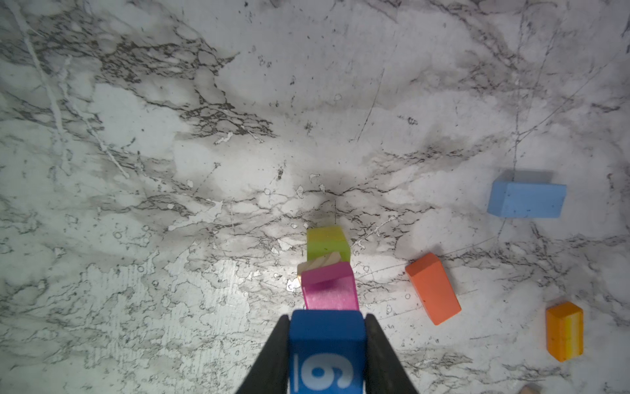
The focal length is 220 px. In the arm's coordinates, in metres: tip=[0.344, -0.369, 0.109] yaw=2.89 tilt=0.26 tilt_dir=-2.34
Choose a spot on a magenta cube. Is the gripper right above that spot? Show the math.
Magenta cube: pixel (329, 288)
Spot straight below the gripper: (322, 329)
Gap right in the image ≈ 0.007 m
Gap up in the image ≈ 0.000 m
Image right, in the arm's axes = (cos(yaw), sin(yaw)) = (cos(2.89), sin(2.89)) = (-0.969, 0.249)
Image up, in the arm's axes = (-sin(yaw), cos(yaw)) = (-0.249, -0.969)
Move = gap right · image right + gap up · image up = 0.007 · (-0.969, 0.249) + 0.000 · (-0.249, -0.969) = (-0.007, 0.002) m
Goal = tip + move = (0.344, -0.369) + (-0.007, 0.002) = (0.337, -0.367) m
Length of the move = √((-0.007)² + 0.002²) = 0.007 m
Lined up (within 0.02 m)? 0.007 < 0.02, so yes
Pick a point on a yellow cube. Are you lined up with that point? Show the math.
Yellow cube: pixel (565, 316)
Spot straight below the gripper: (322, 329)
Gap right in the image ≈ 0.267 m
Gap up in the image ≈ -0.092 m, ignoring height (the point only appears above the landing spot because of the viewpoint)
Image right, in the arm's axes = (cos(yaw), sin(yaw)) = (cos(2.89), sin(2.89)) = (-0.969, 0.249)
Image up, in the arm's axes = (-sin(yaw), cos(yaw)) = (-0.249, -0.969)
Move = gap right · image right + gap up · image up = 0.267 · (-0.969, 0.249) + (-0.092) · (-0.249, -0.969) = (-0.236, 0.156) m
Goal = tip + move = (0.344, -0.369) + (-0.236, 0.156) = (0.108, -0.213) m
Length of the move = √((-0.236)² + 0.156²) = 0.283 m
Lined up (within 0.02 m)? 0.283 ≥ 0.02, so no
